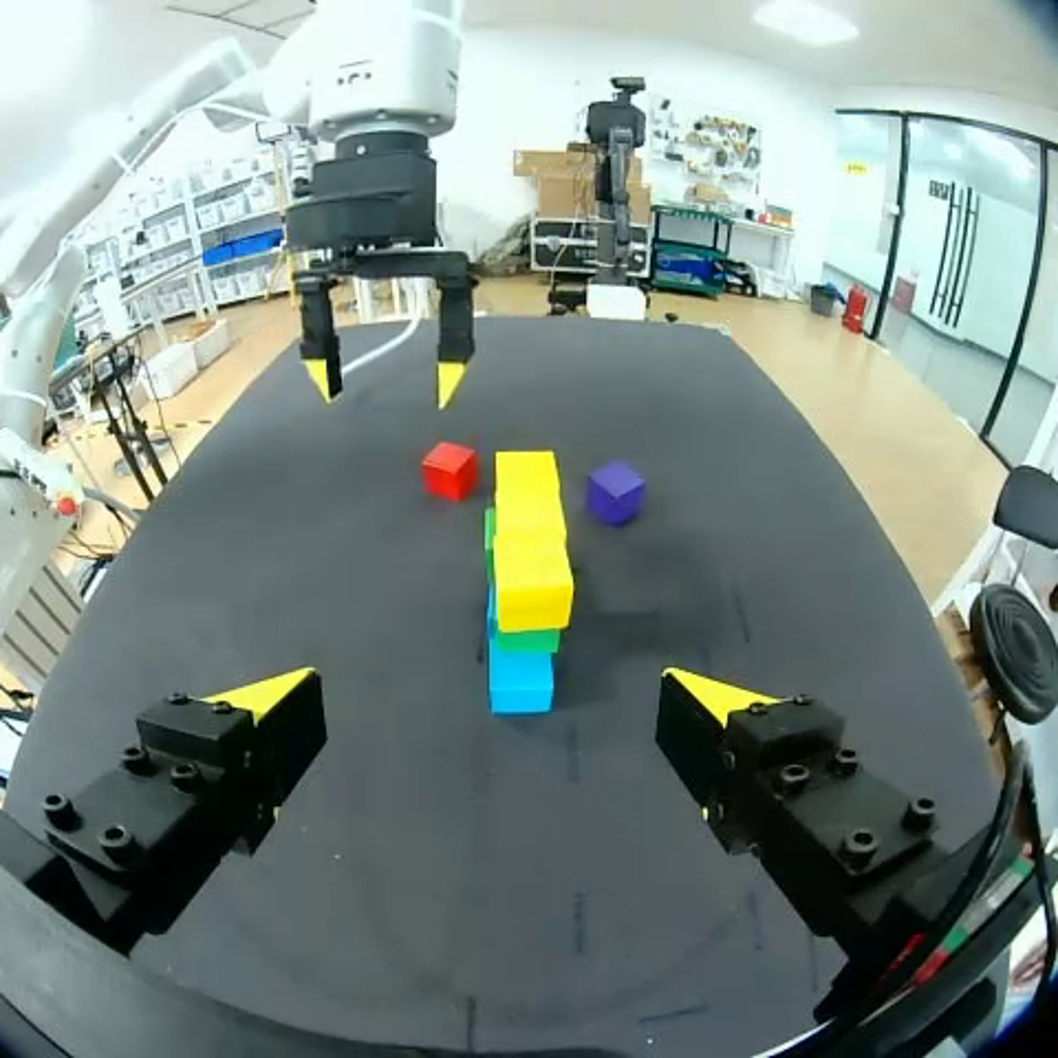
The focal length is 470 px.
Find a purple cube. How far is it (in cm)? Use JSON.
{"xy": [613, 486], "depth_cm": 32.0}
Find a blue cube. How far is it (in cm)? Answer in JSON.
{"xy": [521, 677], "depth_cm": 21.3}
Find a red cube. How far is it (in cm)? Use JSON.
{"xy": [452, 463], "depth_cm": 34.1}
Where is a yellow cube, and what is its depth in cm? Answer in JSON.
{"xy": [530, 567], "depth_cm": 18.6}
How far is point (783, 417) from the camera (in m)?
0.45
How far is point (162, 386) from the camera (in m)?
2.25
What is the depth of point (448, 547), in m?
0.32
